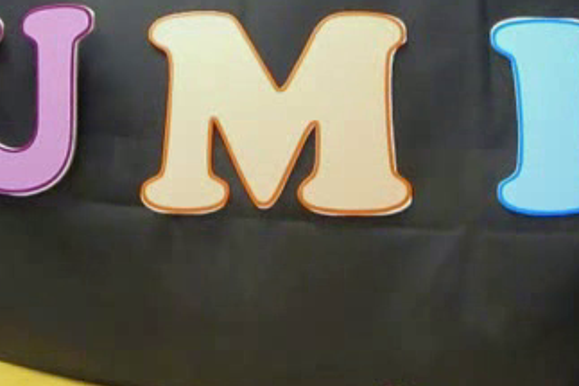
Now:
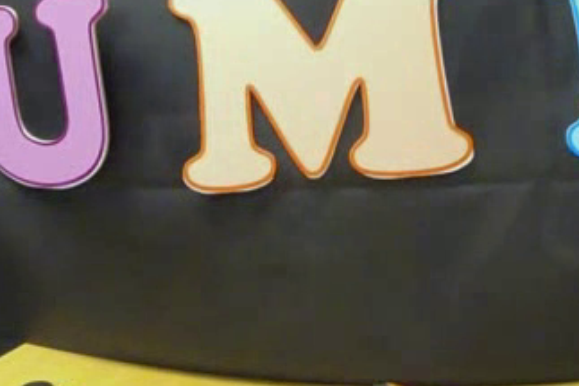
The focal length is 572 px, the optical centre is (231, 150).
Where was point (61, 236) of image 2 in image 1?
[10, 242]
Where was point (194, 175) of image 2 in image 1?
[151, 194]
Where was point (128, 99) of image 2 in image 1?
[96, 118]
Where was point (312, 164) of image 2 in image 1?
[263, 195]
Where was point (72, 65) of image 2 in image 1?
[50, 78]
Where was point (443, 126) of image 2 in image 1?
[386, 172]
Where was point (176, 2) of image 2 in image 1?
[156, 33]
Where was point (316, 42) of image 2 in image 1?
[279, 84]
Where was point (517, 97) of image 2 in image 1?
[455, 152]
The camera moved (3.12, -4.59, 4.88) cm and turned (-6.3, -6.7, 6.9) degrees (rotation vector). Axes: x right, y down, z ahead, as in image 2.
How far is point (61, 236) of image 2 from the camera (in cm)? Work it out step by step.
Same point in image 1: (10, 242)
Lens distortion: too large to triangulate
Depth by eye ≈ 83.5 cm
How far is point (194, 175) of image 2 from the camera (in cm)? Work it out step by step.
Same point in image 1: (151, 194)
Lens distortion: too large to triangulate
Depth by eye ≈ 76.0 cm
